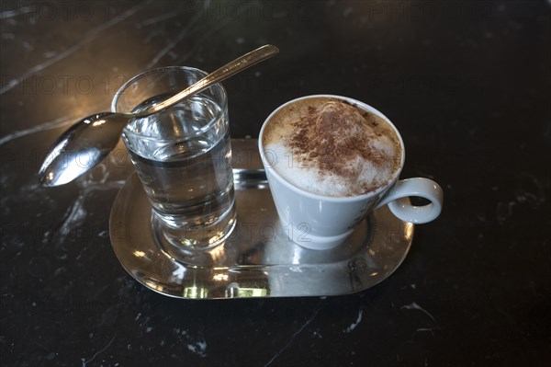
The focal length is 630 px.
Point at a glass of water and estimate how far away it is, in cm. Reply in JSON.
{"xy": [181, 158], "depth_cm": 34.5}
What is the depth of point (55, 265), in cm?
37.7
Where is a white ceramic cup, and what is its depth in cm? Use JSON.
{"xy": [344, 211], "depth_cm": 32.9}
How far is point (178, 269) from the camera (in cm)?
36.7
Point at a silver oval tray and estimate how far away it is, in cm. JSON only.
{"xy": [255, 246], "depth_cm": 38.1}
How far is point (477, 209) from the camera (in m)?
0.403
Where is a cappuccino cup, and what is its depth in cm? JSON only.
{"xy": [337, 168], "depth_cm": 32.9}
